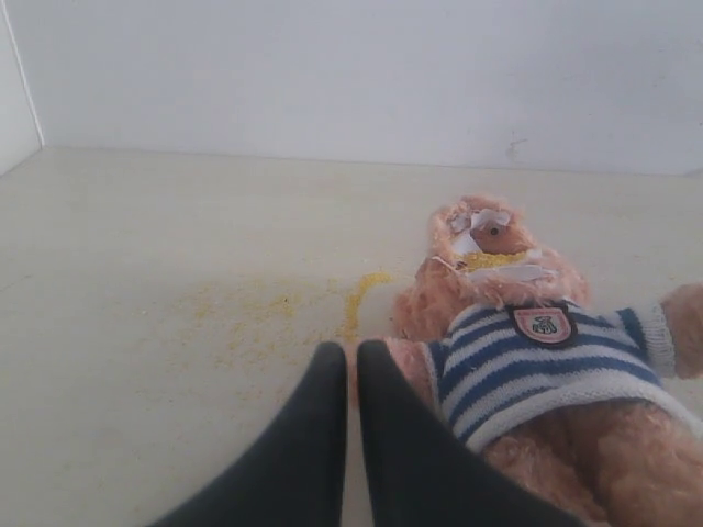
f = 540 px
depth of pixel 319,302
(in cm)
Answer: 43.1
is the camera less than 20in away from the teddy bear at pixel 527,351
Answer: yes
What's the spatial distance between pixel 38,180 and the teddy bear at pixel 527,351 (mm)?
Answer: 564
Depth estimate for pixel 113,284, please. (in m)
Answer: 0.447
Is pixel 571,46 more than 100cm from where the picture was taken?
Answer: no
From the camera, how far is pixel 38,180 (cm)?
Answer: 60.9
